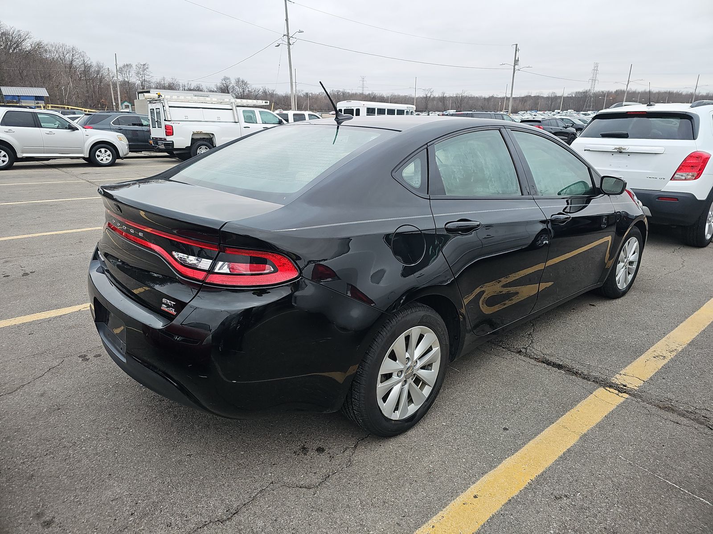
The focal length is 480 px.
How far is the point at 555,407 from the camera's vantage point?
8.96 feet

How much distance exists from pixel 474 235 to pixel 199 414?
1786 mm

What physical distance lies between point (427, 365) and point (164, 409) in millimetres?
1446

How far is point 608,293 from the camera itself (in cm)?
429

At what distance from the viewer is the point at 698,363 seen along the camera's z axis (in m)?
3.25

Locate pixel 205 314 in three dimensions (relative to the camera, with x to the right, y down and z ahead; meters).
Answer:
(-0.58, 0.19, 1.84)

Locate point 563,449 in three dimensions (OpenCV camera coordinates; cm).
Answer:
(103, 91, 238)

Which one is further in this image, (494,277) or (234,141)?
(234,141)

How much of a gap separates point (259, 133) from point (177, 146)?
45.4 ft

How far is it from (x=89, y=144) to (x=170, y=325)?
1451 cm

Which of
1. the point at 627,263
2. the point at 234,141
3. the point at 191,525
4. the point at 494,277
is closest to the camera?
the point at 191,525

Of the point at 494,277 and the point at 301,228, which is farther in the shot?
the point at 494,277

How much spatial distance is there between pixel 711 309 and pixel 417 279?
136 inches

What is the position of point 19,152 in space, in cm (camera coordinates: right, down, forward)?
(-926, -315, 1306)

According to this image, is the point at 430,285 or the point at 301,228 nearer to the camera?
the point at 301,228

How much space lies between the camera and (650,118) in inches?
242

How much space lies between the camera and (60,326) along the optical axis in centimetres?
353

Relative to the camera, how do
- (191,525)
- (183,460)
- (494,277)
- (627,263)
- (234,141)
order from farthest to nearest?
(627,263) → (234,141) → (494,277) → (183,460) → (191,525)

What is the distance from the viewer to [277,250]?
6.11ft

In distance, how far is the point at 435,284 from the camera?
7.70ft

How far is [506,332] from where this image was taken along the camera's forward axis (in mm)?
3131

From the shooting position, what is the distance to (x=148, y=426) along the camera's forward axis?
245cm

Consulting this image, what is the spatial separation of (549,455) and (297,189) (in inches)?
69.9
